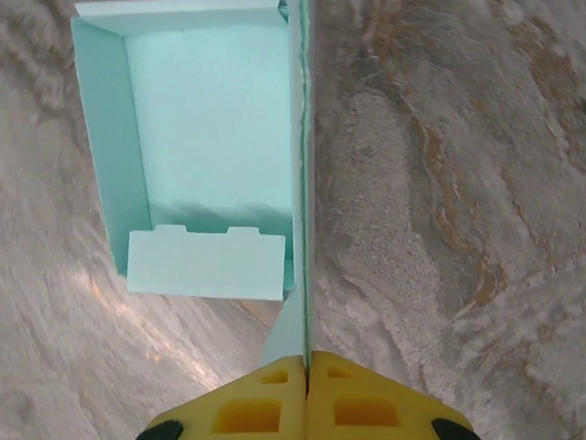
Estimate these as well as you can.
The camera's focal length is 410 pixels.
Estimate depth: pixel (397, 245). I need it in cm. Pixel (397, 245) sits about 27.5 cm away.
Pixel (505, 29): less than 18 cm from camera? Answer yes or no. no
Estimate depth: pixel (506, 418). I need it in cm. It's about 27.1 cm away.
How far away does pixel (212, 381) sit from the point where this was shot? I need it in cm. The depth is 28.4 cm.
